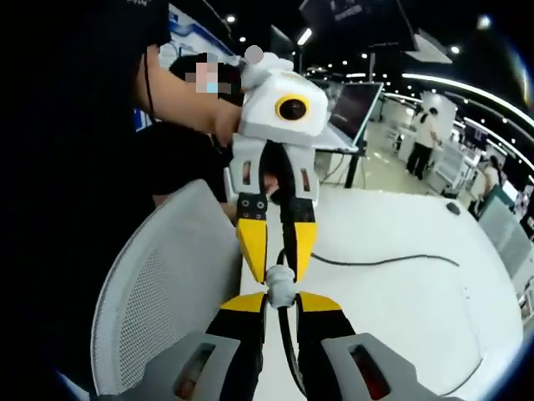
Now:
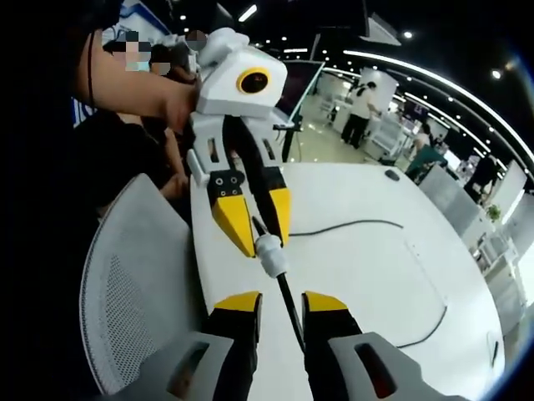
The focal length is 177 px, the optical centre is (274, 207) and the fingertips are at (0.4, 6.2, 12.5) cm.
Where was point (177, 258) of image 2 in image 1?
[222, 265]
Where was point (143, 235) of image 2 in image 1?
[192, 237]
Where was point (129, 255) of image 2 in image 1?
[172, 251]
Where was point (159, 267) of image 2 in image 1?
[202, 270]
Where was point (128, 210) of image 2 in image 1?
[177, 212]
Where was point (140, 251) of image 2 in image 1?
[185, 251]
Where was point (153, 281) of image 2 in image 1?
[192, 281]
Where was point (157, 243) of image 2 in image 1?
[204, 247]
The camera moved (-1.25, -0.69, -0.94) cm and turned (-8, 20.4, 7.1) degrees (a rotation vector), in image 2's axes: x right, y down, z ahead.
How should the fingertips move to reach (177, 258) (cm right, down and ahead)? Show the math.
Match in image 1: (222, 265)
Lens distortion: too large to triangulate
Depth by eye ≈ 28.4 cm
Right of the camera ≈ -18.2 cm
Down from the camera ≈ 9.5 cm
Offset = (right, down, depth) − fingertips = (-18.2, 9.5, 28.4) − (0.4, 6.2, 12.5) = (-18.6, 3.3, 15.9) cm
If I closed now, would that point be between the fingertips? no
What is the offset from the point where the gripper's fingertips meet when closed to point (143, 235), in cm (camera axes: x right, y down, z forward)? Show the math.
Match in image 1: (192, 237)
Lens distortion: too large to triangulate
Depth by eye ≈ 21.9 cm
Right of the camera ≈ -20.5 cm
Down from the camera ≈ 4.3 cm
Offset = (right, down, depth) − fingertips = (-20.5, 4.3, 21.9) − (0.4, 6.2, 12.5) = (-20.9, -1.9, 9.4) cm
If I closed now, would that point be between the fingertips? no
